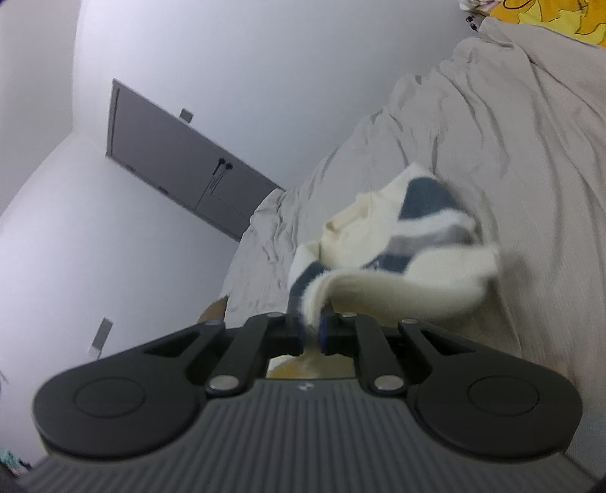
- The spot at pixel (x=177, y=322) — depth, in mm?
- around 1858 millimeters
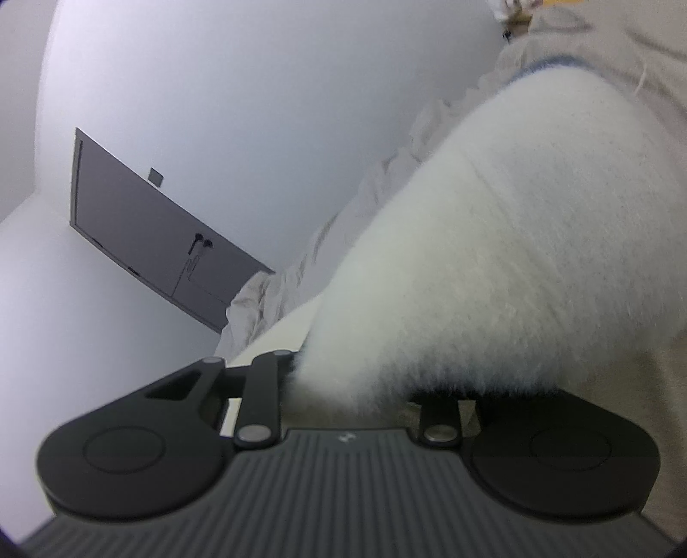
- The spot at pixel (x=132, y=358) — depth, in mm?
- around 1561 millimeters
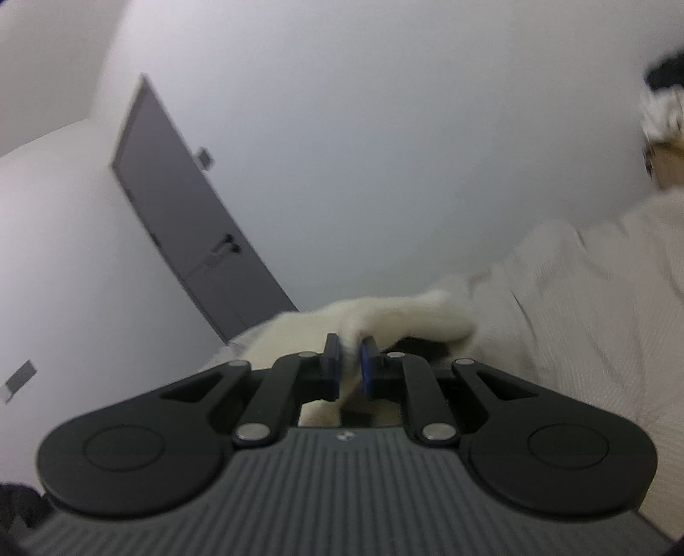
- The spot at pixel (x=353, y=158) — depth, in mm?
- around 1007 millimeters
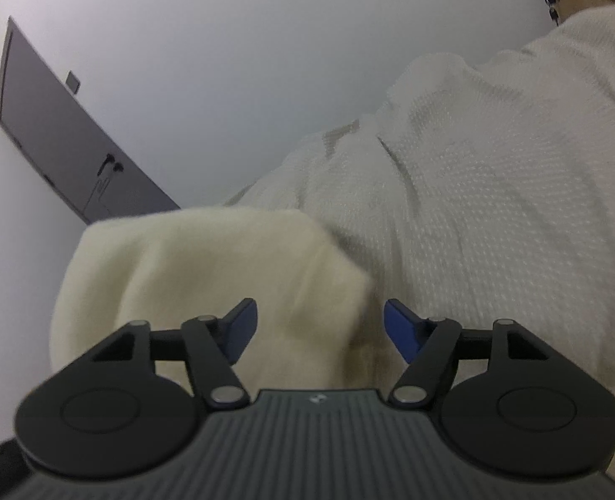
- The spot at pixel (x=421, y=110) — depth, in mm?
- around 283 millimeters
